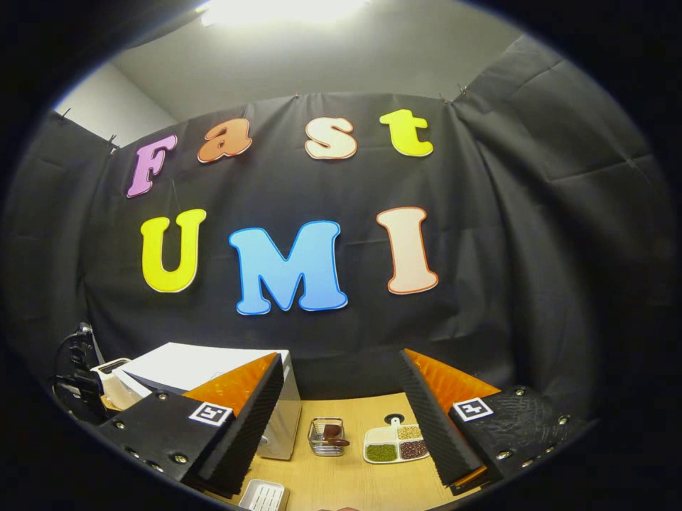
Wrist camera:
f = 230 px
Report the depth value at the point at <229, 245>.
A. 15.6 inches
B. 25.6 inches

B

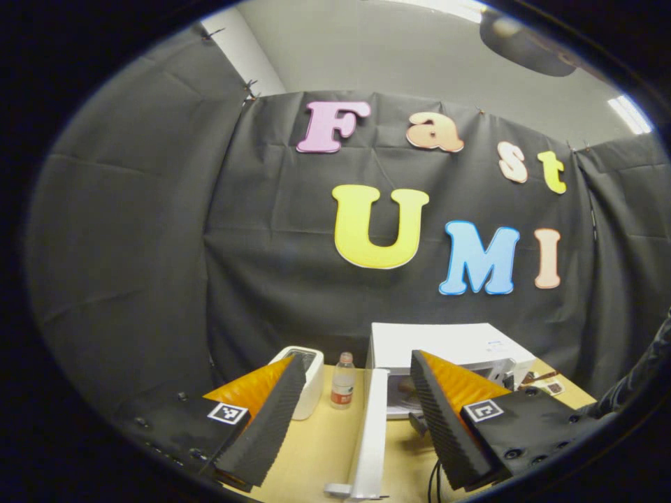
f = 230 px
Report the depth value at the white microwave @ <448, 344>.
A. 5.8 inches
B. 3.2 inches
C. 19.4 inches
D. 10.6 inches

C

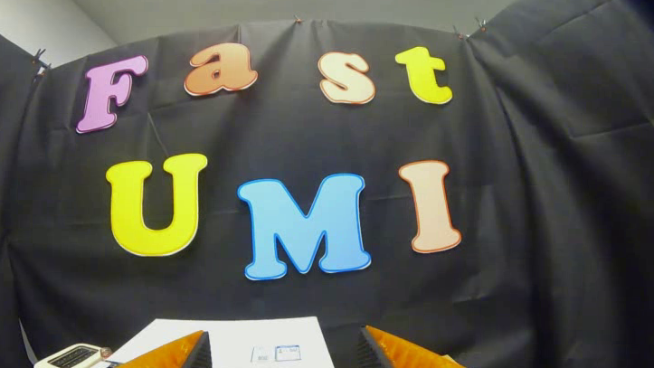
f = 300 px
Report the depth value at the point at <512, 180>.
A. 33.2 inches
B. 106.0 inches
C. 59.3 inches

A

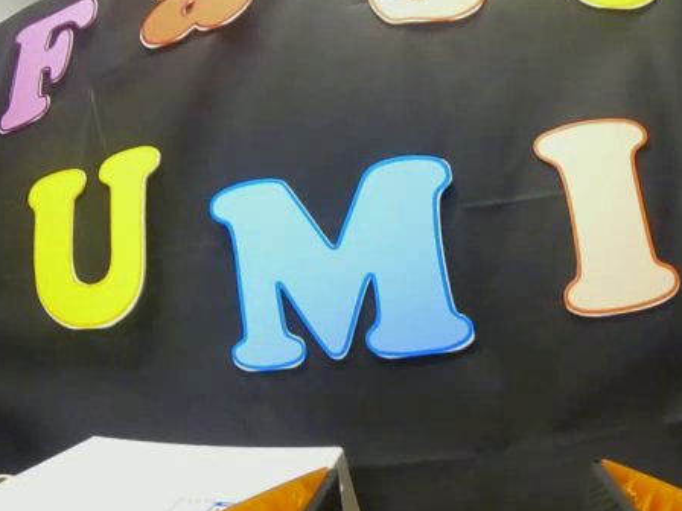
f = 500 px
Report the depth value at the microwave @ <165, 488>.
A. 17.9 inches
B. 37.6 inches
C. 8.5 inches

A

